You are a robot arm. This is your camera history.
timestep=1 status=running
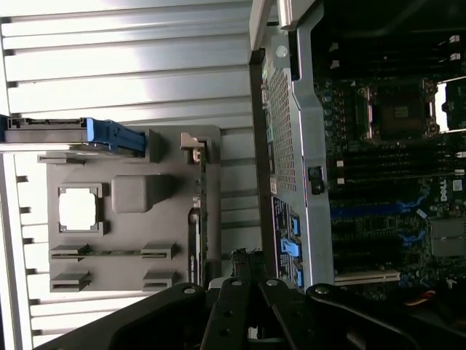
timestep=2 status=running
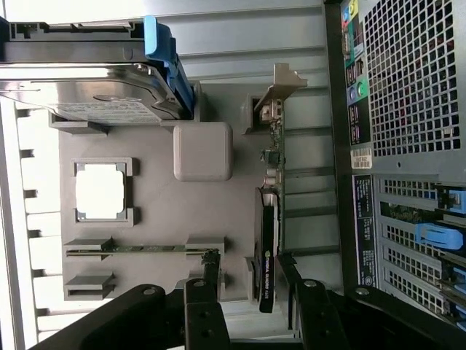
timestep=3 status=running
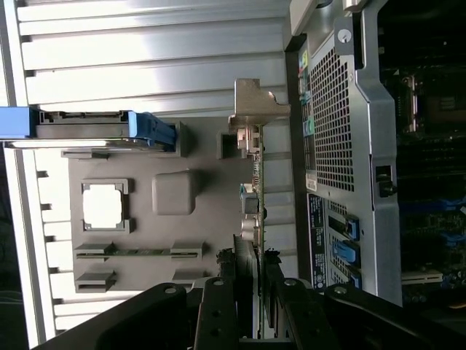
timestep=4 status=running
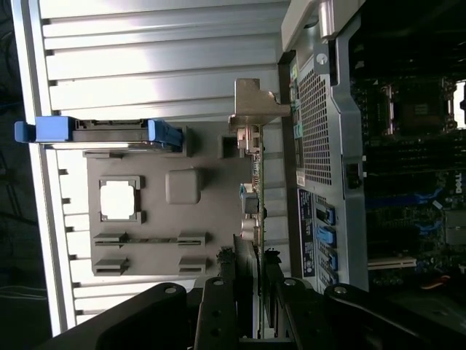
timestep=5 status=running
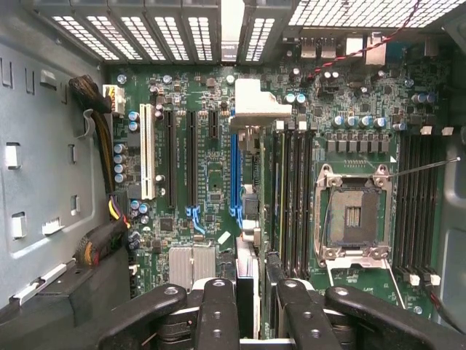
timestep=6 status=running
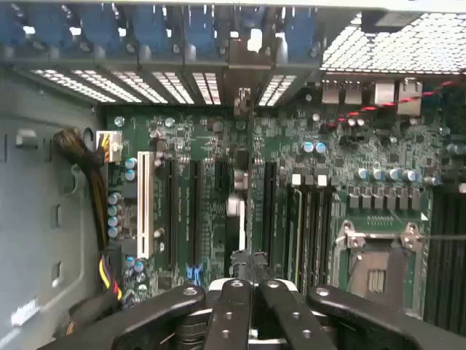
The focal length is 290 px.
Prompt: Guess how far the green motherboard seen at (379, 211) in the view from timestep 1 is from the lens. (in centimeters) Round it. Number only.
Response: 35

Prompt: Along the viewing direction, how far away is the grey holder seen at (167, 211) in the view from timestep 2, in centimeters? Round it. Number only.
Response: 28

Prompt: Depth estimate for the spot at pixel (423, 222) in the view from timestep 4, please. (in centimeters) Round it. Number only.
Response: 38

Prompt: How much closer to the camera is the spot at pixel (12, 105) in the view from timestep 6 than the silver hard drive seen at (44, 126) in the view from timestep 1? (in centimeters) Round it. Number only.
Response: 6

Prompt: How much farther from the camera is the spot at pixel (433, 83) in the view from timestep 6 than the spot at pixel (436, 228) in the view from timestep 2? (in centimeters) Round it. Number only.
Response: 6

